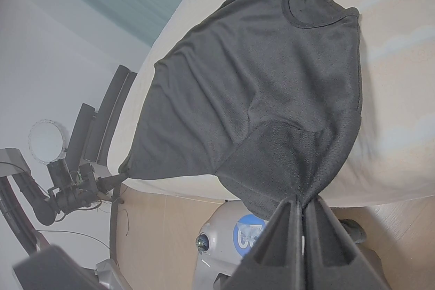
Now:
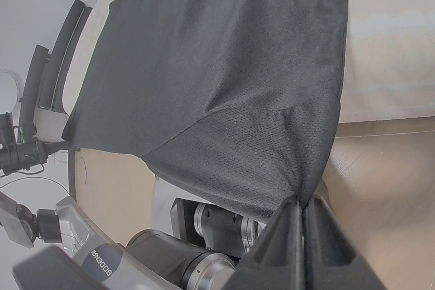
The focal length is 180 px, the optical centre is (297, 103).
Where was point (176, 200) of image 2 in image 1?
[219, 275]
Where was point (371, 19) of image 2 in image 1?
[423, 124]
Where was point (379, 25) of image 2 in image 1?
[432, 130]
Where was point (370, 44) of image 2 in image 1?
[424, 153]
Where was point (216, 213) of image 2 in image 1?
out of view
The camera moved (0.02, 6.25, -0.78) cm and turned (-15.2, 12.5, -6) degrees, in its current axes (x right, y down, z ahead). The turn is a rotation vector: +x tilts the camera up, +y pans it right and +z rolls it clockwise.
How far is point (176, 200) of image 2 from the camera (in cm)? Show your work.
In image 1: (219, 275)
Lens distortion: too large to triangulate
Depth by eye ≈ 36.0 cm
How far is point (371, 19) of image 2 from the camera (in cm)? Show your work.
In image 1: (423, 124)
Lens distortion: too large to triangulate
Depth by eye ≈ 14.1 cm
